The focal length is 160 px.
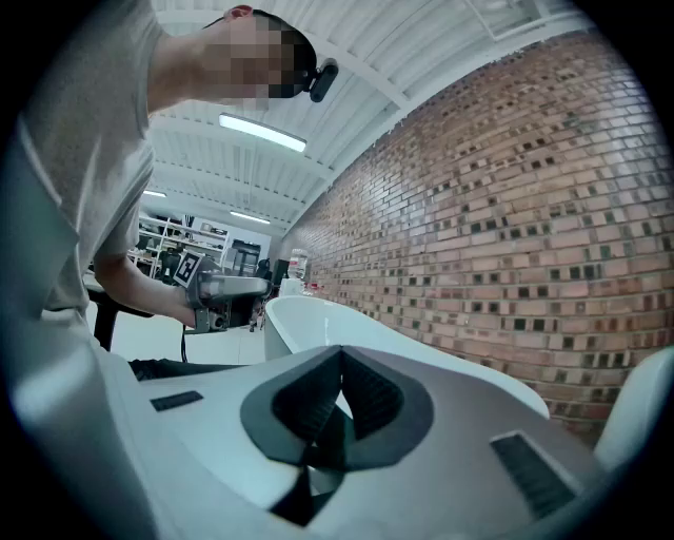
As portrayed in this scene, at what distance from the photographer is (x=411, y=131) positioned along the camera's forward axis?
3.342 feet

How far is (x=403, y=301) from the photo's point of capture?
0.877 metres

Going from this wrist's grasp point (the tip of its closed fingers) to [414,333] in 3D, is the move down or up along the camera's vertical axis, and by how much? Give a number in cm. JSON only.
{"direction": "down", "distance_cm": 30.0}

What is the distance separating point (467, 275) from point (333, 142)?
2.445m

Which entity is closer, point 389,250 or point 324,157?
point 389,250

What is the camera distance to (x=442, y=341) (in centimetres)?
62.9

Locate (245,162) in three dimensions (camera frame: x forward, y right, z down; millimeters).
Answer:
(2450, -1770, -1996)

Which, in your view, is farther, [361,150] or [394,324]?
[361,150]

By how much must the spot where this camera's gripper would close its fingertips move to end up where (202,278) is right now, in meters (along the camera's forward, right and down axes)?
(0.115, -0.225, -0.034)

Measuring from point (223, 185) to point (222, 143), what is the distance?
113.3 centimetres

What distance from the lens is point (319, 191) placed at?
2.793 m

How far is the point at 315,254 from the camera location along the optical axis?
230.6 cm

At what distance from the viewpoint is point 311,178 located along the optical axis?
2841mm

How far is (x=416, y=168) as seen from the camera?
944 mm

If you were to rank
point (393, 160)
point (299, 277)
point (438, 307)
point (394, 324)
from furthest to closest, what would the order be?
point (299, 277) → point (393, 160) → point (394, 324) → point (438, 307)

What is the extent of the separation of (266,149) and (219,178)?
64.17 inches

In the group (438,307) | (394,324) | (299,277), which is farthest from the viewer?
(299,277)

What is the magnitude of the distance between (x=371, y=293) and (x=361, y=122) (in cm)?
209.9

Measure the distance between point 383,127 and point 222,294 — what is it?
2.067 m

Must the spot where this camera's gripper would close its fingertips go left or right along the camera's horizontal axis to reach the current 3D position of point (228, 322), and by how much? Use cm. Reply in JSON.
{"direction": "left", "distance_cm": 19.0}

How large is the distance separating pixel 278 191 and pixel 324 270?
101.03 inches

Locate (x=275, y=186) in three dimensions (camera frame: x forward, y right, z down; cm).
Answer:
(313.0, -139.2, -179.1)

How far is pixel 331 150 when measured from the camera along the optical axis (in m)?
2.154

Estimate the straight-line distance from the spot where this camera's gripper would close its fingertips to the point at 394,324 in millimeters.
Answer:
908

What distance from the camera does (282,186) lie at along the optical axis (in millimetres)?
3119

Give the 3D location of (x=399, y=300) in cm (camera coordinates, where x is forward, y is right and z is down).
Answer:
(90.4, 36.3, 19.2)

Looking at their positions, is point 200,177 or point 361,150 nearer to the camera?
point 361,150
